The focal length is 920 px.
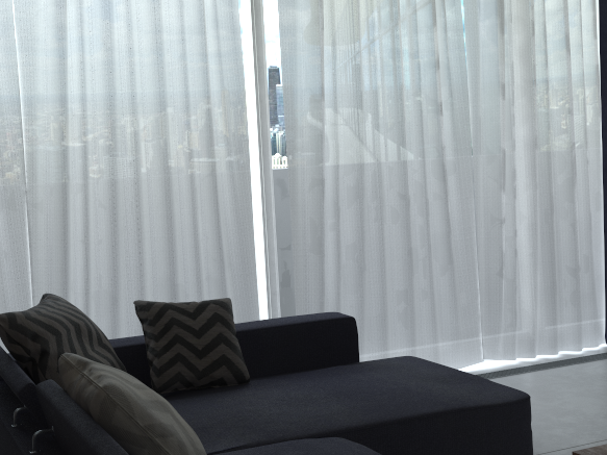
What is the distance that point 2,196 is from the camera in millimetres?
3999

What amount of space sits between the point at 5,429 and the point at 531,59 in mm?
3601

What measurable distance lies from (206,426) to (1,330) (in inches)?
29.7

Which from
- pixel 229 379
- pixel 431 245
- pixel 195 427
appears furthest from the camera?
pixel 431 245

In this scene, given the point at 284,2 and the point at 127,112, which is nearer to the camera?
the point at 127,112

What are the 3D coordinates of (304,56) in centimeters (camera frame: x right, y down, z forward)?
(1, -86, 464)

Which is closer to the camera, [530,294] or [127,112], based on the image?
[127,112]

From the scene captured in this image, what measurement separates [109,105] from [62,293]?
884 millimetres

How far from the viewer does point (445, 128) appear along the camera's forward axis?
16.5ft

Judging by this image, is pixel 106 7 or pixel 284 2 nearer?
pixel 106 7

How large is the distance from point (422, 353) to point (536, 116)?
147 cm

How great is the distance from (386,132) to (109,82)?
1.52 m

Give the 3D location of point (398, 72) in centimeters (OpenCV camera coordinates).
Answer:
(49, -81, 480)

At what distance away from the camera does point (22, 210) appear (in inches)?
159

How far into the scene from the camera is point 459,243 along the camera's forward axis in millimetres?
5086

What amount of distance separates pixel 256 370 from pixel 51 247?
110 centimetres

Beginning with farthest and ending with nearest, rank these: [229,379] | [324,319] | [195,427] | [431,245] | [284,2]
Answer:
[431,245] > [284,2] > [324,319] > [229,379] > [195,427]

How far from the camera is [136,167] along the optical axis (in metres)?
4.27

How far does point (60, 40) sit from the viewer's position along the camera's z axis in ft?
13.2

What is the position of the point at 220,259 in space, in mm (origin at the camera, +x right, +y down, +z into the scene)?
(-405, 156, 4456)

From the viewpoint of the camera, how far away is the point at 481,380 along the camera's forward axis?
372cm

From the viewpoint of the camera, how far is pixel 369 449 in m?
2.92

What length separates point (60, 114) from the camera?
4.05 metres
